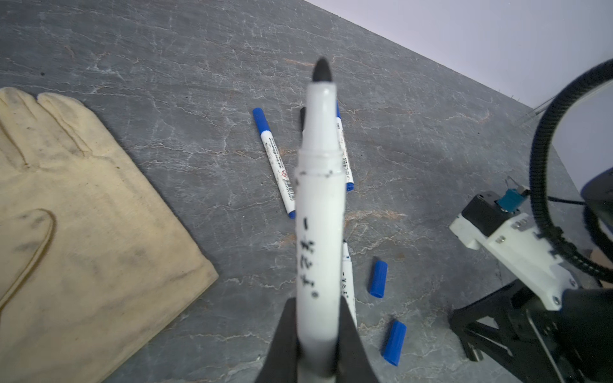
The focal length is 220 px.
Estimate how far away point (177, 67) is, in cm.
26.8
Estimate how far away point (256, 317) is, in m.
0.188
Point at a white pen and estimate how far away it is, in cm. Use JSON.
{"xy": [320, 174], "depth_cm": 5.0}
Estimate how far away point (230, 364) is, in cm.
17.0
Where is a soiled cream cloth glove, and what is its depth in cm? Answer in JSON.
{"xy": [105, 267], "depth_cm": 16.4}
